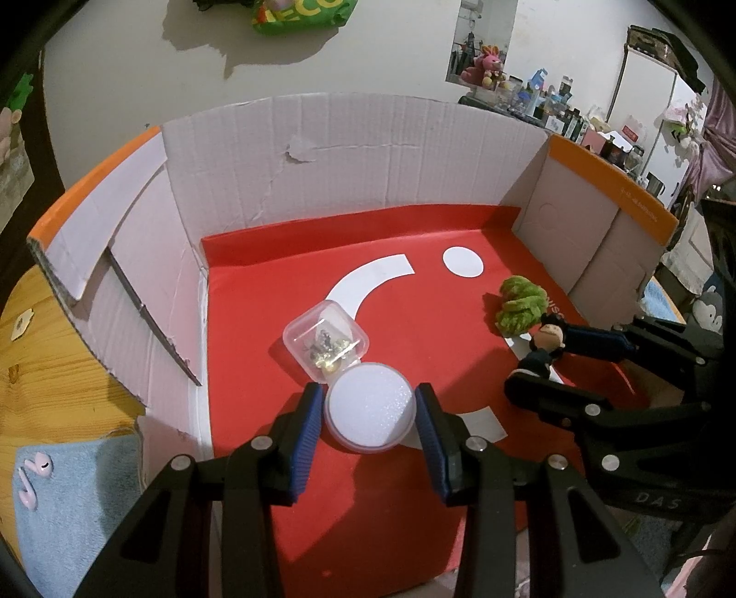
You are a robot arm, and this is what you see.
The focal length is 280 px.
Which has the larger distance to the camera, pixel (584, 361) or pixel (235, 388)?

pixel (584, 361)

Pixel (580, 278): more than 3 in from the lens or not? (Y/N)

Y

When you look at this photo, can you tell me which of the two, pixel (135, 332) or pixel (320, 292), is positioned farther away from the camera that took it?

pixel (320, 292)

